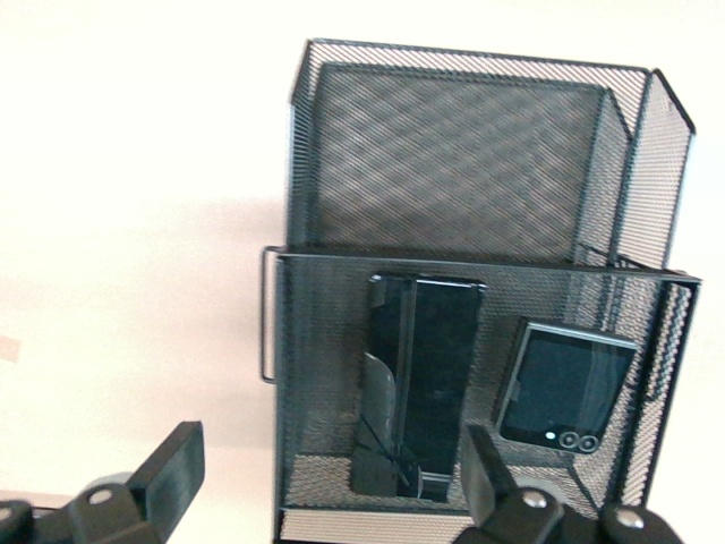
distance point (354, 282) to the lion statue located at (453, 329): No lion statue in this image.
pixel of the squarish black phone: (565, 387)
depth at the longer black slab: 28.2 centimeters.
